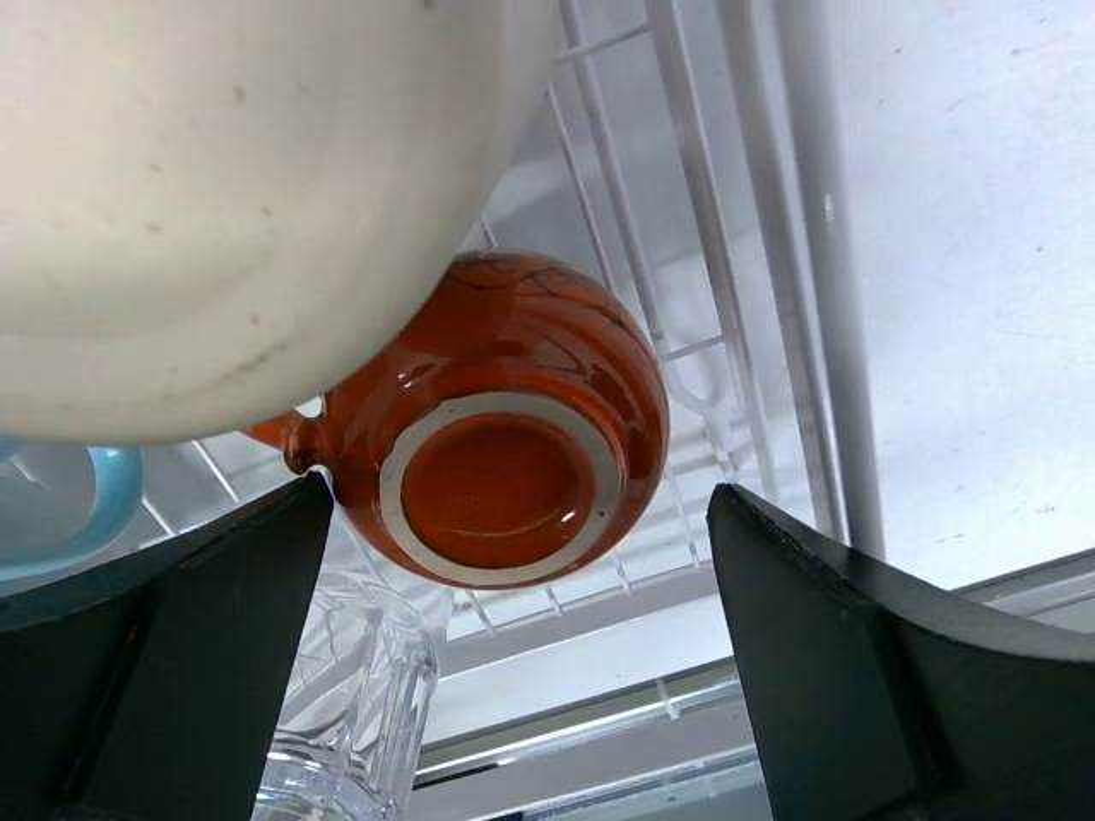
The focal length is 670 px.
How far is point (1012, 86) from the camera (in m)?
0.203
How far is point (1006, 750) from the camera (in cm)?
5.5
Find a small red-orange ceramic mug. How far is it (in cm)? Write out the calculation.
Pixel: (491, 452)
Endpoints: (368, 540), (632, 320)
Apparent span = √((632 - 368)² + (540 - 320)²) = 344 px
Physical span ≈ 7.6 cm
Depth = focal length · physical span / apparent span = 670 · 7.6 / 344 = 14.8 cm
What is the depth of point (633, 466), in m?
0.145
